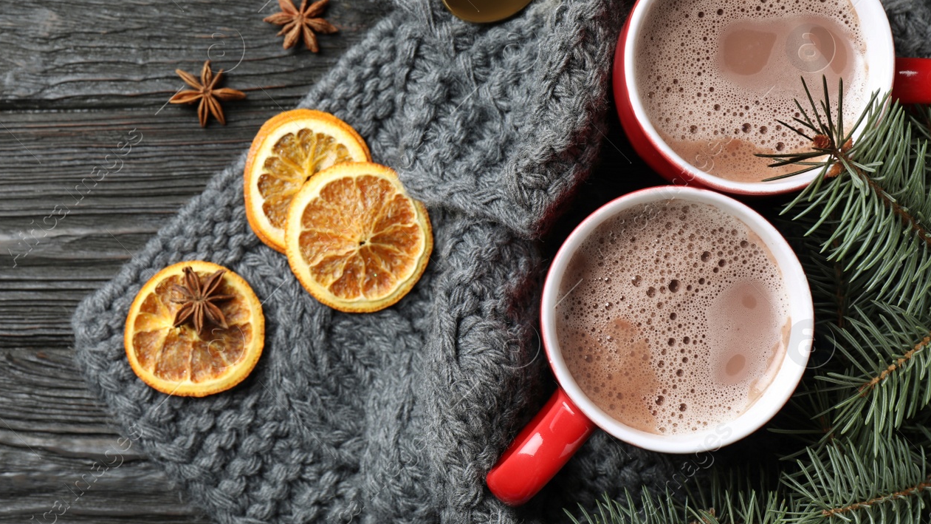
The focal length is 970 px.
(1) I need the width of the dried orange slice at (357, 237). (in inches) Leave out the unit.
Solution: 2.0
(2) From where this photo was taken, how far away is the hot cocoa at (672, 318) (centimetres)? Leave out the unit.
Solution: 29.1
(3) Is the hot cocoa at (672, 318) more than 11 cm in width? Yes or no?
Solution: No.
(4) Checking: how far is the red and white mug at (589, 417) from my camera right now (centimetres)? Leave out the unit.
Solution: 27.9
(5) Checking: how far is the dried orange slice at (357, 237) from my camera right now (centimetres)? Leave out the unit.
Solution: 34.6
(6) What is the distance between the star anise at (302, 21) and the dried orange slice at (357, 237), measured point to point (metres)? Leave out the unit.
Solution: 0.087
